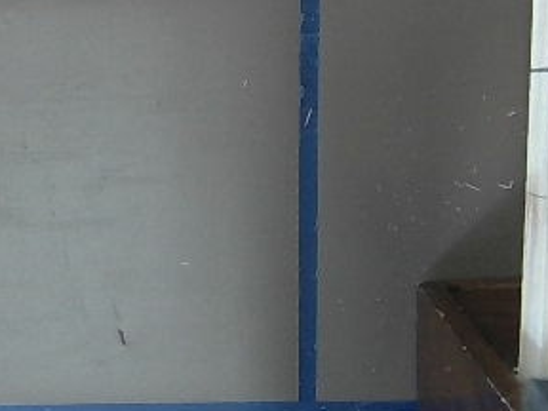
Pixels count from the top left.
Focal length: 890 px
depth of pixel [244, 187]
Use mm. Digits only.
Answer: 472
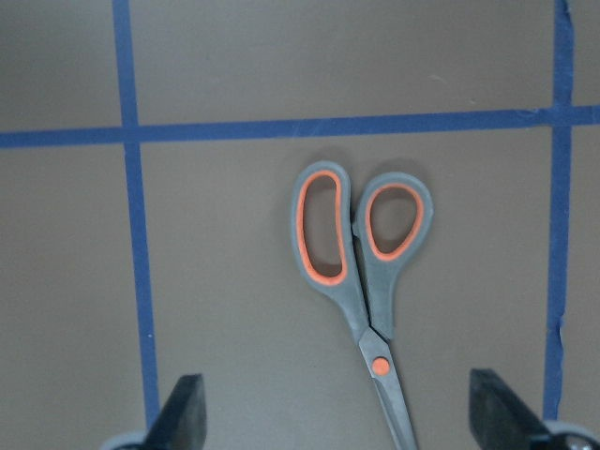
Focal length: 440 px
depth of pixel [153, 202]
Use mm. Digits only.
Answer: 262
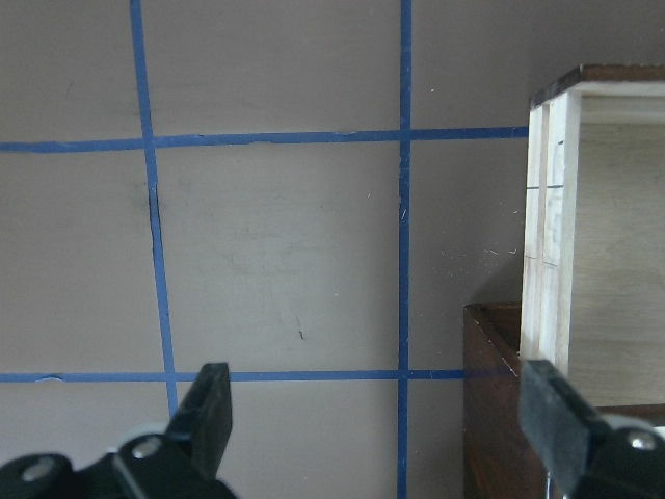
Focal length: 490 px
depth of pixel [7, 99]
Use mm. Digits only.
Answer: 448
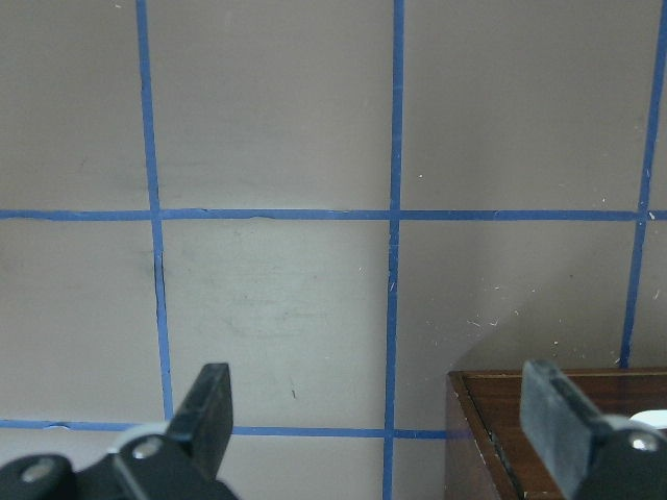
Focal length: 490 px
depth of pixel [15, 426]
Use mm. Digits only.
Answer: 538
